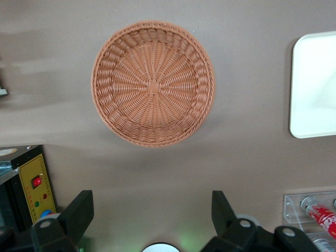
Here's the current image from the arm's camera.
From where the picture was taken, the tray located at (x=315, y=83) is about 20.9 inches away.
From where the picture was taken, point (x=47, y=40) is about 19.9 inches away.
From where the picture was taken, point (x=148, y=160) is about 23.0 inches away.
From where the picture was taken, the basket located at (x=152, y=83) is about 20.4 inches away.
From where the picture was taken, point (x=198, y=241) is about 25.8 inches away.
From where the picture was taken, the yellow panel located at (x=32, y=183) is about 20.4 inches away.
